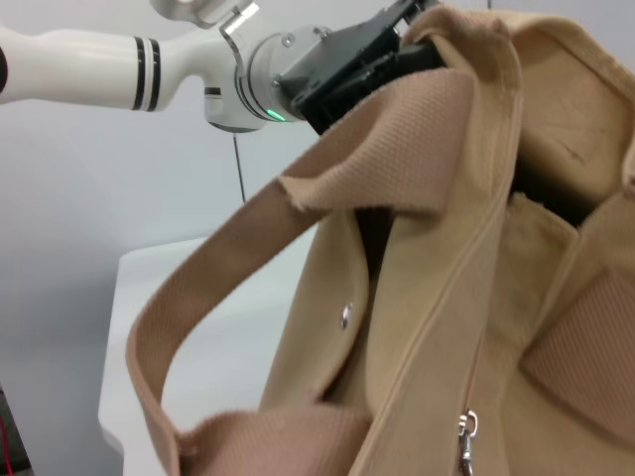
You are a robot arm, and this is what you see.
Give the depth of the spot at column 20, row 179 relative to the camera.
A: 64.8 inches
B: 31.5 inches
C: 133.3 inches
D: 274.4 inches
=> B
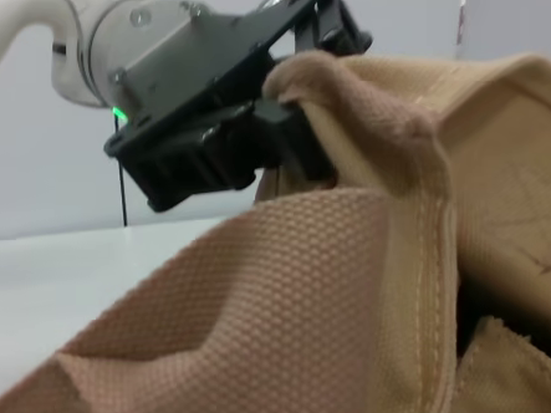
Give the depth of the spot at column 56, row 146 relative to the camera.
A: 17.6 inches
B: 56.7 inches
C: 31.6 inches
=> C
